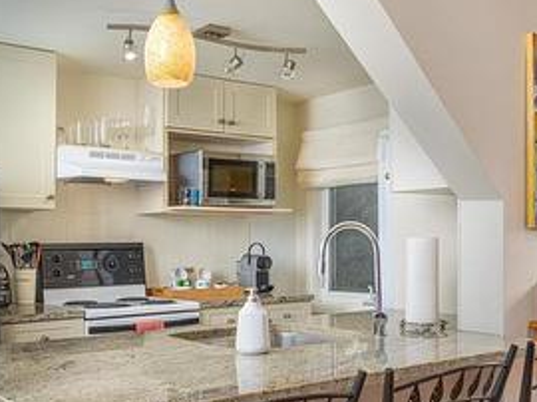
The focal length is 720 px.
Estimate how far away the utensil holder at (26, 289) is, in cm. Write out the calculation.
Endpoints: (25, 268), (25, 305)
Actual size ≈ 19.6 cm
Size in pixels = 305 − 268 = 37 px
Distance from the camera = focal length × actual size ÷ size in pixels = 720 × 19.6 ÷ 37 = 381.4 cm
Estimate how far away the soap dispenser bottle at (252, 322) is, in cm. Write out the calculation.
Endpoints: (250, 288), (254, 355)
Actual size ≈ 18.1 cm
Size in pixels = √((254 − 250)² + (355 − 288)²) = 67 px
Distance from the camera = focal length × actual size ÷ size in pixels = 720 × 18.1 ÷ 67 = 194.5 cm
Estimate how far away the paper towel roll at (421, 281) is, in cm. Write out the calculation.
Endpoints: (421, 237), (421, 325)
Actual size ≈ 29.5 cm
Size in pixels = 325 − 237 = 88 px
Distance from the camera = focal length × actual size ÷ size in pixels = 720 × 29.5 ÷ 88 = 241.4 cm
